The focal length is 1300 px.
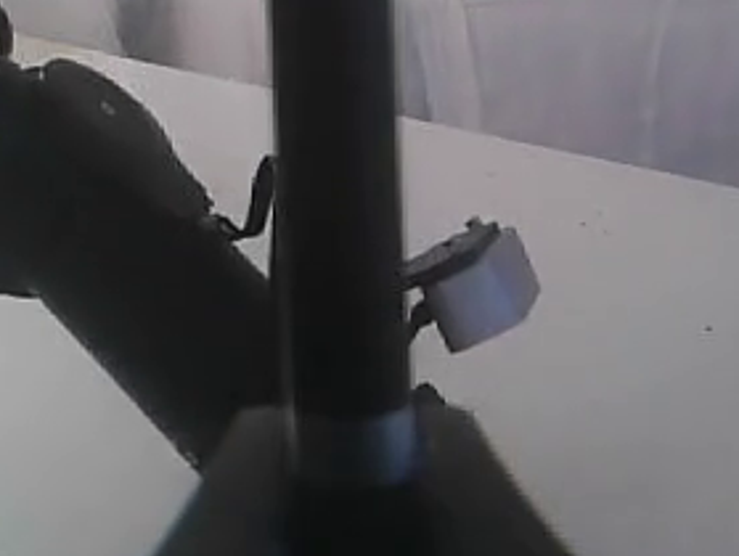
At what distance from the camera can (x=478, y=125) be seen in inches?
41.96

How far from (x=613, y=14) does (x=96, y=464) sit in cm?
48.8

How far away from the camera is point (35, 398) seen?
70.6cm

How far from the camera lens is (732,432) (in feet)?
1.917

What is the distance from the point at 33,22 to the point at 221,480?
5.284ft

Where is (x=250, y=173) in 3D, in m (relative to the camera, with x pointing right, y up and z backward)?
(-0.086, 0.076, -0.940)

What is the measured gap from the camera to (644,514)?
54.7cm

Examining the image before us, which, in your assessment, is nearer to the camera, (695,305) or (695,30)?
(695,305)

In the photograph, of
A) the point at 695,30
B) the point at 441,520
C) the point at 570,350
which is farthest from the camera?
the point at 695,30

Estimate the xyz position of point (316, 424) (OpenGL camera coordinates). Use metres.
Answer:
(-0.004, -0.011, -0.097)

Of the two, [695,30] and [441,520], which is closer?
[441,520]

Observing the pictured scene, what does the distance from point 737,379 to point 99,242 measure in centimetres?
32.5

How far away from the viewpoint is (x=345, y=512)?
9.8 centimetres

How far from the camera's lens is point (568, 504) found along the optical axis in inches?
22.02

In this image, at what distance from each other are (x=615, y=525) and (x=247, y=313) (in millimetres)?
192

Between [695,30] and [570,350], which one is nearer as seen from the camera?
[570,350]

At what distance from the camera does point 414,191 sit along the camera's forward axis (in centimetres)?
86.5

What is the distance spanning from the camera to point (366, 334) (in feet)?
0.312

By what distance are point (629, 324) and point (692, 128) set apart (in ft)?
0.884

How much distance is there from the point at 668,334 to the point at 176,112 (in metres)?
0.558

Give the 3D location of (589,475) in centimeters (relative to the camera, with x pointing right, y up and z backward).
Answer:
(9.4, -8.4, -57.5)

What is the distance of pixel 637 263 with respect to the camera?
0.729 metres

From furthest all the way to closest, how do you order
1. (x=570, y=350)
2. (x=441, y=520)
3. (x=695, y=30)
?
1. (x=695, y=30)
2. (x=570, y=350)
3. (x=441, y=520)
